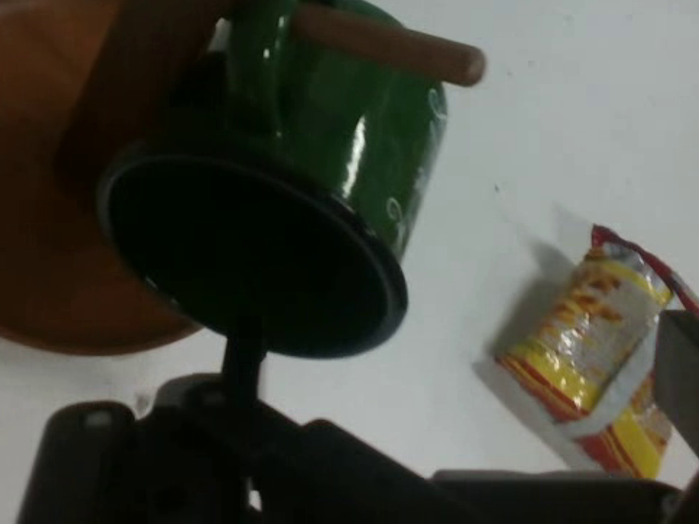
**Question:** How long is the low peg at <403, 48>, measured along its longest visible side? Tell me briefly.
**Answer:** The real-world length of the low peg at <403, 48> comes to approximately 0.046 m.

